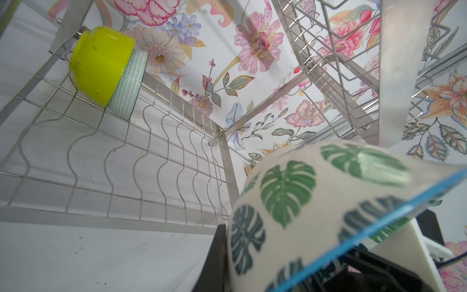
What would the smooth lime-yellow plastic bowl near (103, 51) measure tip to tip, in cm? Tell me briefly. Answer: Physically, the smooth lime-yellow plastic bowl near (103, 51) is about 8.9 cm in length.
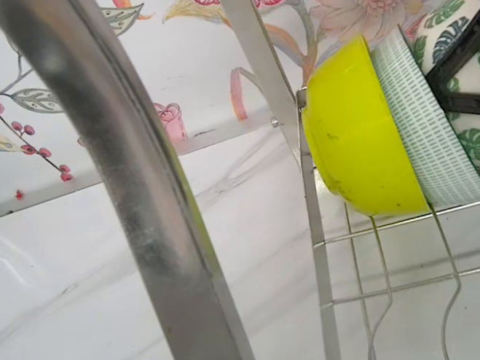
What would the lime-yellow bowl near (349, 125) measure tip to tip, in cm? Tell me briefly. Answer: Physically, the lime-yellow bowl near (349, 125) is about 8.9 cm in length.
